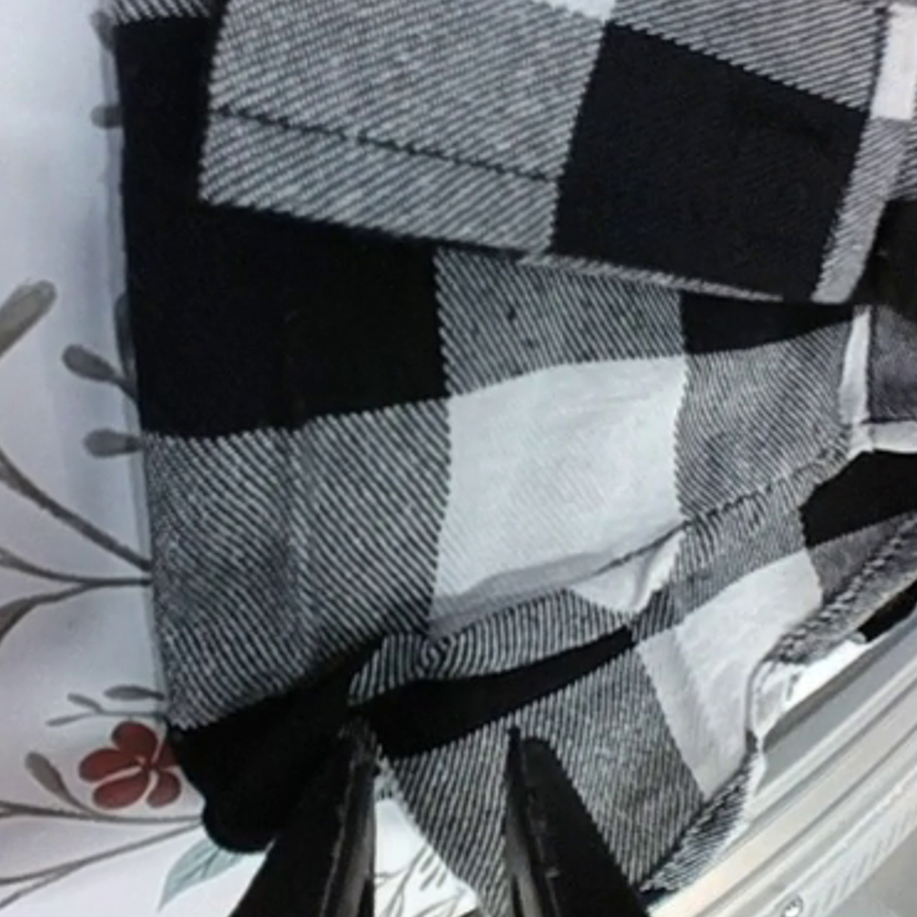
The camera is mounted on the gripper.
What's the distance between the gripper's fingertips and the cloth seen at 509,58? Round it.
3 in

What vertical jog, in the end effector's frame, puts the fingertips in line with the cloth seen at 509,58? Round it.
3 in up

